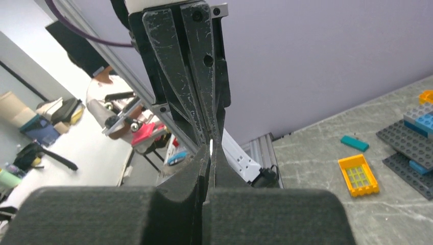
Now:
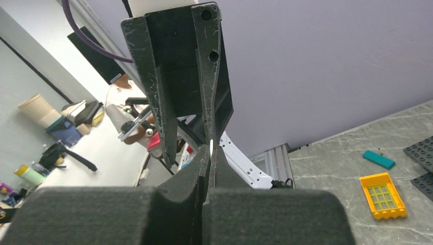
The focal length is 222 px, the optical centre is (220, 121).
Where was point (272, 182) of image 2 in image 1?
[260, 170]
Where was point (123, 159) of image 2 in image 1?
[105, 157]
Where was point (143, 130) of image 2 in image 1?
[127, 125]
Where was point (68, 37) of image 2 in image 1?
[46, 28]
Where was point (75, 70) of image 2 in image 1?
[50, 65]
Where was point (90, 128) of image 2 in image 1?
[69, 126]
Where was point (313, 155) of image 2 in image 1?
[295, 142]
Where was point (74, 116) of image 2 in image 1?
[50, 114]
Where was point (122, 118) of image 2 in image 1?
[105, 113]
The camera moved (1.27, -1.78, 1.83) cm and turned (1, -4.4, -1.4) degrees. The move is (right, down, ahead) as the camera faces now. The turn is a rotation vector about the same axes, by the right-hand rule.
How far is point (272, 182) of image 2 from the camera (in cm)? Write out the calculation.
Match in image 1: (260, 170)
Lens distortion: small
Without the rotation = (260, 170) rotated by (-1, 4.4, 1.4) degrees = (277, 176)
Parallax in y = 176 - 182 = -6 px, too small to triangulate
Depth by eye: about 55.7 cm
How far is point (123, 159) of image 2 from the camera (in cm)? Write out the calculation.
Match in image 1: (105, 157)
Lens distortion: small
Without the rotation = (105, 157) rotated by (-1, 4.4, 1.4) degrees = (125, 157)
Parallax in x = 125 - 123 = 2 px, too small to triangulate
Depth by eye: about 285.1 cm
